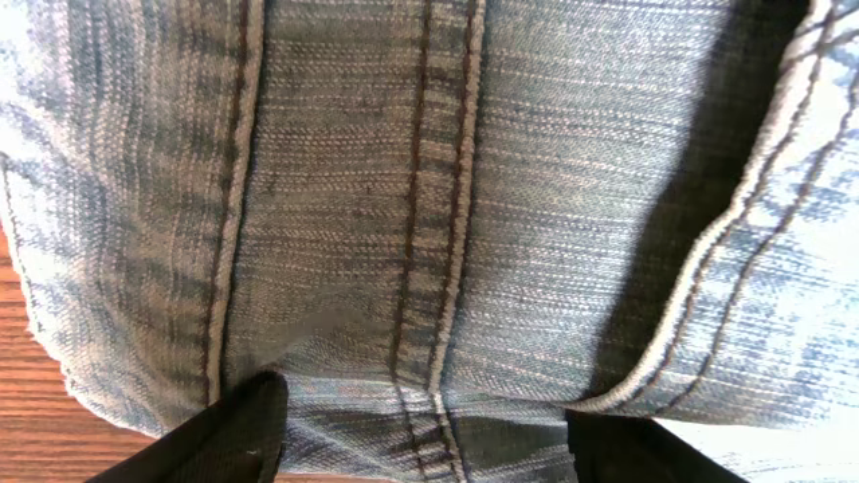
1. To push the stitched hem at <234, 200> toward the denim at <481, 208>, should I put my hand on the left or right side of the stitched hem at <234, 200>, as seen from the camera?
left
2. Would a robot that believes the stitched hem at <234, 200> is further left than the denim at <481, 208> in this view be mistaken?
no
